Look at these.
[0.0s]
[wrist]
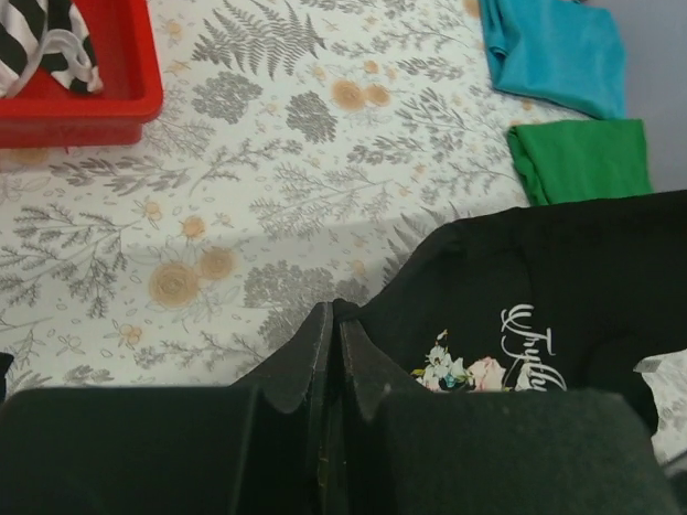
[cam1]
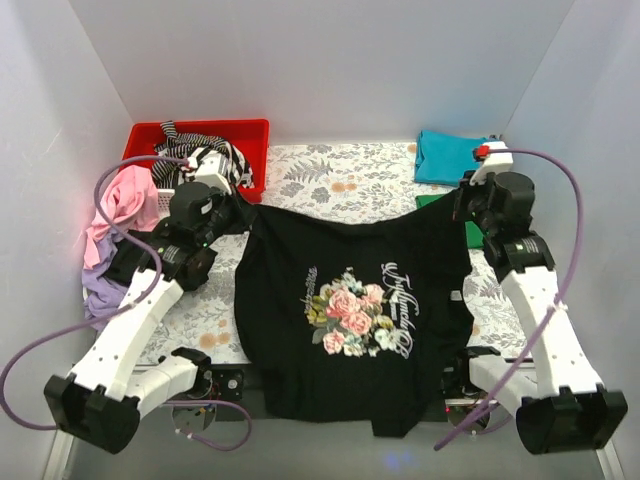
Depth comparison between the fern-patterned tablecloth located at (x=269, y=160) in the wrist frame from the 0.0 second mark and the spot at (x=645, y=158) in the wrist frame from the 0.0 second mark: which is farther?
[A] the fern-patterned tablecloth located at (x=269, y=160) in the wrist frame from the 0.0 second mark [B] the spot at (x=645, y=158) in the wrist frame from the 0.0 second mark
[B]
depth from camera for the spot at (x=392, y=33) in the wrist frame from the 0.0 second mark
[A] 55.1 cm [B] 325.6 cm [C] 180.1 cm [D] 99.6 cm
[A]
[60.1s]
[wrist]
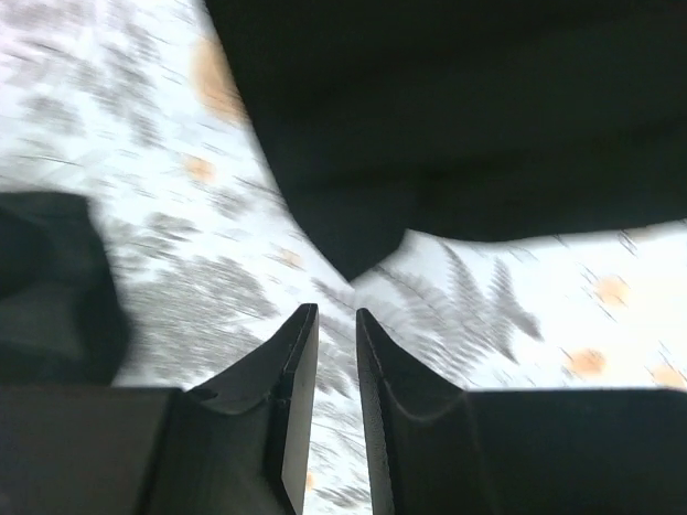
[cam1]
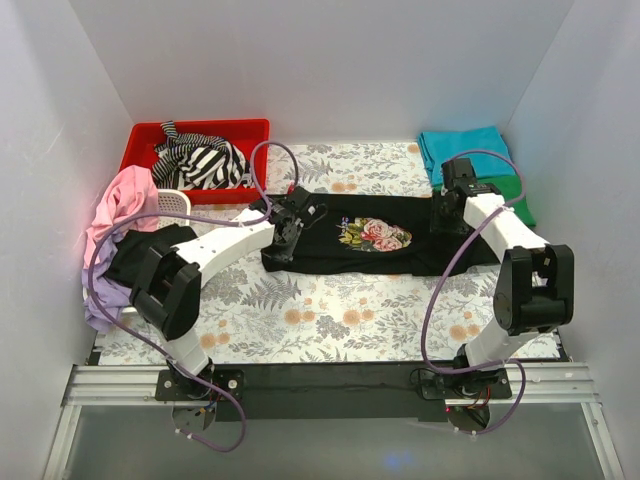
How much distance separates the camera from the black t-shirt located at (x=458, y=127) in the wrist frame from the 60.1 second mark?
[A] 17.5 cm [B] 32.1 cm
[A]
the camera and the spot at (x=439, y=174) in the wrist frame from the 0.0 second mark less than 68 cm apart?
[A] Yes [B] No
[A]
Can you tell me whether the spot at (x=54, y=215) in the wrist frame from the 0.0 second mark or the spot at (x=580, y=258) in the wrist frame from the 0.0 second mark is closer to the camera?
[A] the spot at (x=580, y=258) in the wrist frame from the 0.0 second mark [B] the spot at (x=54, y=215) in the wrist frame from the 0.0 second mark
[B]
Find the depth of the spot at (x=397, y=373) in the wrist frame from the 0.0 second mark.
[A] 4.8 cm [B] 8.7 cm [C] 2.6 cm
[B]
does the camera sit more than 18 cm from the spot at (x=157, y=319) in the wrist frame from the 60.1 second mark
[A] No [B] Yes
[B]
